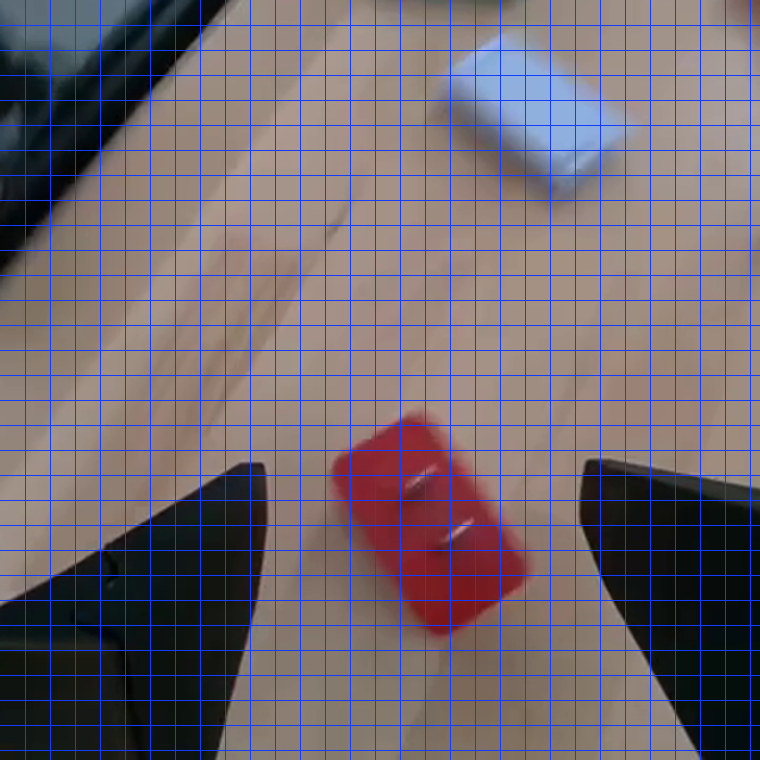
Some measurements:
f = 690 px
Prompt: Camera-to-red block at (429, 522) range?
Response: 15.3 centimetres.

